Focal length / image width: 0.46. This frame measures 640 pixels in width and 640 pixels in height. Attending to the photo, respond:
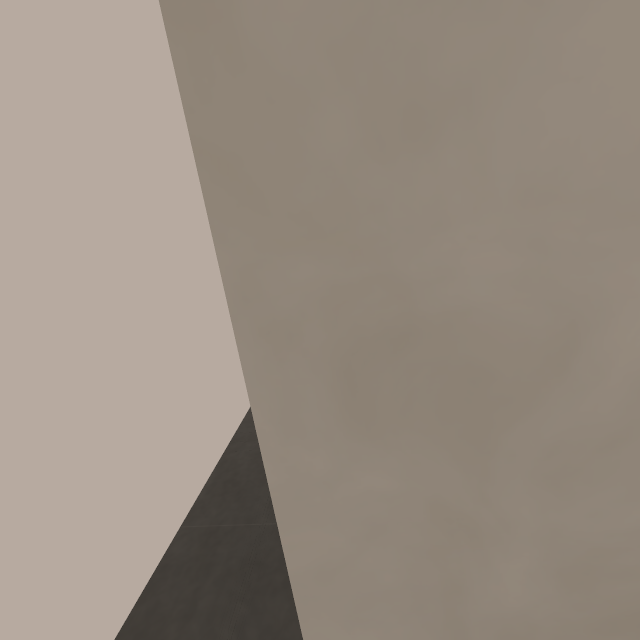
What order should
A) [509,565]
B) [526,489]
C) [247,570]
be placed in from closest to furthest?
1. [526,489]
2. [509,565]
3. [247,570]

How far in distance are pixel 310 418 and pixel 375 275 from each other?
0.23 m

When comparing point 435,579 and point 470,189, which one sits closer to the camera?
point 470,189

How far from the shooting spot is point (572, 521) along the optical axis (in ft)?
1.55

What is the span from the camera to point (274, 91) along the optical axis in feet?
1.18

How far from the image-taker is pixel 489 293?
0.40 metres

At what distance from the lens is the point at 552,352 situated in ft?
1.34

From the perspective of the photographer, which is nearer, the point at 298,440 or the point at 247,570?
the point at 298,440

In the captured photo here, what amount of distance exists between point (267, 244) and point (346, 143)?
0.15 meters

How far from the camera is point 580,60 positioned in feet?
1.07

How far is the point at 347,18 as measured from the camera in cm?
33.4

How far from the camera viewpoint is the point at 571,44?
1.057 ft

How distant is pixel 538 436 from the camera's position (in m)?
0.44

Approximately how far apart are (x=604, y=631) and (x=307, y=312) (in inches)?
29.32

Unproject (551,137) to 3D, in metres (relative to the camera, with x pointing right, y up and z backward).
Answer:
(0.260, 0.205, -0.345)

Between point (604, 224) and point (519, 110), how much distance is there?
0.17 m

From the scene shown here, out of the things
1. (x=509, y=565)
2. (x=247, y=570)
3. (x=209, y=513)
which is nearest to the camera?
(x=509, y=565)

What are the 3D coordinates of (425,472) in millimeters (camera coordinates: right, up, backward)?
(163, -236, -475)

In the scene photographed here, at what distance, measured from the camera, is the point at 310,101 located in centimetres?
35.8

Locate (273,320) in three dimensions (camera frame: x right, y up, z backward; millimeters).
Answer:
(-66, -1, -433)

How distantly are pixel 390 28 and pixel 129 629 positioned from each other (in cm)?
170.9

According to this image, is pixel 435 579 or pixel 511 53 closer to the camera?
pixel 511 53

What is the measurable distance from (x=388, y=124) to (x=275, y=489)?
21.76 inches
